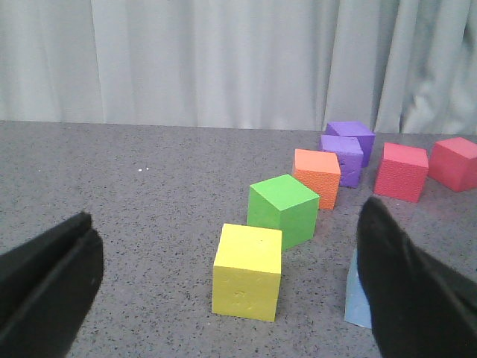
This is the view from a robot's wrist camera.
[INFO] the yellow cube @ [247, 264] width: 5.9 cm.
